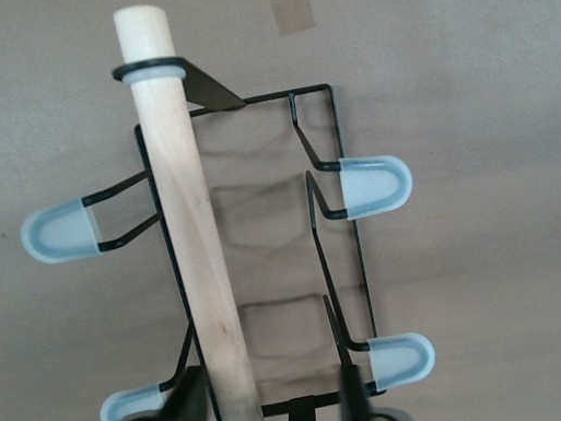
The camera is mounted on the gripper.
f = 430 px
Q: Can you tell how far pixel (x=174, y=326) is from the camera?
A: Around 31.4 cm.
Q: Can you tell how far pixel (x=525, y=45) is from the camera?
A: Around 27.2 cm.
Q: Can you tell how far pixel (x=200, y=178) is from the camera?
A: Around 12.0 cm.
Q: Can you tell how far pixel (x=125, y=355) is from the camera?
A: Around 32.0 cm.
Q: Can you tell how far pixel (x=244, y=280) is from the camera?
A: Around 30.6 cm.
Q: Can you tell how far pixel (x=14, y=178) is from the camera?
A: Around 29.8 cm.
